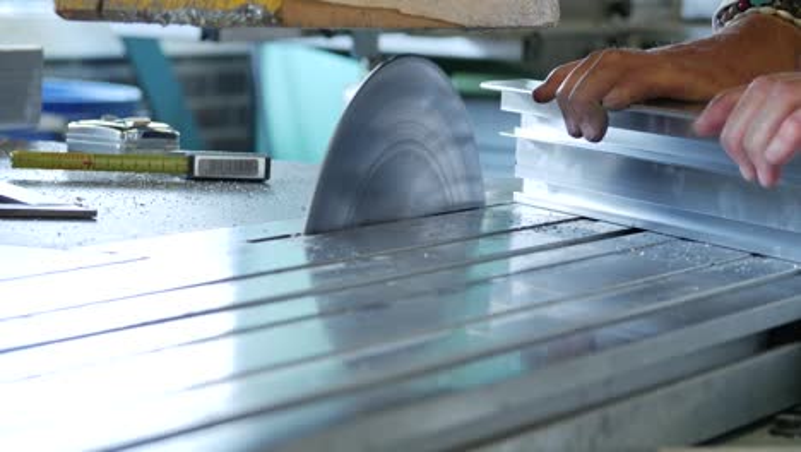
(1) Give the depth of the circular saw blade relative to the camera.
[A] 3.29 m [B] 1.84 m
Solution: [B]
